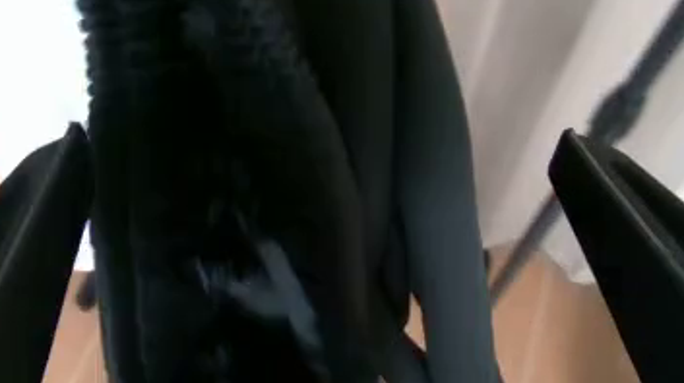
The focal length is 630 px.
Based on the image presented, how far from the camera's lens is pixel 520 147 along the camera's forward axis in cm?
98.0

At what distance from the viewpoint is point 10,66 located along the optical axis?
1.484 feet

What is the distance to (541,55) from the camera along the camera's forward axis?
32.13 inches

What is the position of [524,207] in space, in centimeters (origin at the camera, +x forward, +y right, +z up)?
(120.5, 33.1, -3.0)

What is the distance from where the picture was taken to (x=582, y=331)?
132.0 centimetres

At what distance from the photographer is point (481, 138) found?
1073mm

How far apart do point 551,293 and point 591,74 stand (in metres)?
0.63

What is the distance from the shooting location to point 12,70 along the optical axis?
1.495 ft

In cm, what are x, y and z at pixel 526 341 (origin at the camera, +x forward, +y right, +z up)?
(130.7, 36.2, -29.8)

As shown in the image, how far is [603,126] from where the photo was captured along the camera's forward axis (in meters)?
0.55

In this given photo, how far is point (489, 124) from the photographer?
1.03 metres

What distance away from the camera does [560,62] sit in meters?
0.80

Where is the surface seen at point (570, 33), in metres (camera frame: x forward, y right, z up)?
(0.757, 0.261, 0.182)
